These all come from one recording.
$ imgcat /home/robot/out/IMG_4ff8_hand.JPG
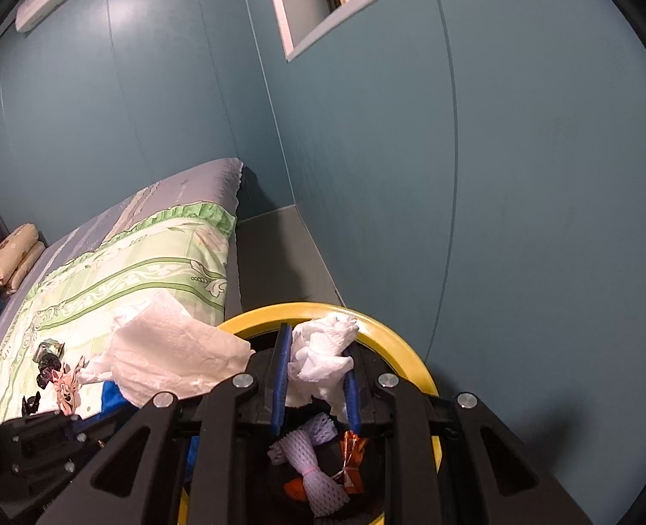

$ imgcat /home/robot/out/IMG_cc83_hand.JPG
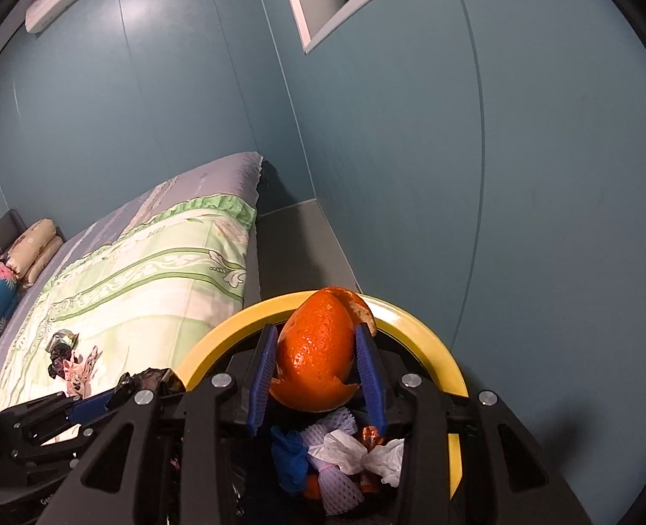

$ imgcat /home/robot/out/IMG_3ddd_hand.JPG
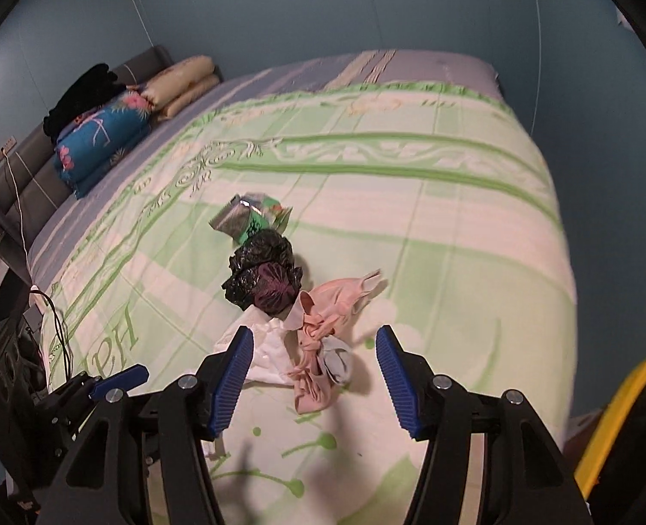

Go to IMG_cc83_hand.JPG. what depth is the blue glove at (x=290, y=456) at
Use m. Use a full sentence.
The scene depth at the blue glove at (x=290, y=456) is 0.288 metres.

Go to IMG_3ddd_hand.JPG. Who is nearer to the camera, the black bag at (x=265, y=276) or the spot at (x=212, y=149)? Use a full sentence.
Of the spot at (x=212, y=149) and the black bag at (x=265, y=276), the one nearer the lens is the black bag at (x=265, y=276).

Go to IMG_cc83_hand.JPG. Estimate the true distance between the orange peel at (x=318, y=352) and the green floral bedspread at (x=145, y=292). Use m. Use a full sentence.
Between the orange peel at (x=318, y=352) and the green floral bedspread at (x=145, y=292), the distance is 0.417 metres.

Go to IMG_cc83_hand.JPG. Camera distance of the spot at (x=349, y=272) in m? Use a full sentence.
The distance from the camera to the spot at (x=349, y=272) is 1.116 metres.

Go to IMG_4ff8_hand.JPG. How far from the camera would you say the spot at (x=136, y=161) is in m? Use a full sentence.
The distance from the camera to the spot at (x=136, y=161) is 1.261 metres.

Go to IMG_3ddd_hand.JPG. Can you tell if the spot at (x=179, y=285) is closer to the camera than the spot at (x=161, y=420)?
No.

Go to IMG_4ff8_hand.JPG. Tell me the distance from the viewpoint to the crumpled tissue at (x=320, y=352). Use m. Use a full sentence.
Relative to the camera, the crumpled tissue at (x=320, y=352) sits at a depth of 0.100 metres.

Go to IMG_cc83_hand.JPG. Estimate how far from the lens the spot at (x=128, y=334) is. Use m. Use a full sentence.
Measured from the camera, the spot at (x=128, y=334) is 0.308 metres away.

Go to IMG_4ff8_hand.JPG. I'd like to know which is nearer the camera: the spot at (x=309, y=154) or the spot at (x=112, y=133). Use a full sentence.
For the spot at (x=309, y=154) versus the spot at (x=112, y=133), closer to the camera is the spot at (x=309, y=154).

